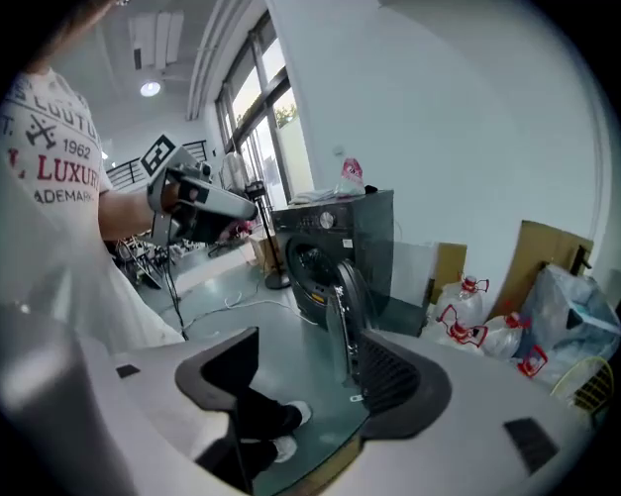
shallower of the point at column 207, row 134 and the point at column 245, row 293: point at column 245, row 293
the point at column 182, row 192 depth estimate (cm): 15
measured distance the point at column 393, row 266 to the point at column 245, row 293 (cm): 152
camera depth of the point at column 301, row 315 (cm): 116
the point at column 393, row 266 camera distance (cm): 100
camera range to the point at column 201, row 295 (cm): 168
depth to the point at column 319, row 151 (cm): 131
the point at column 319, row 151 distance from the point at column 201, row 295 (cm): 222
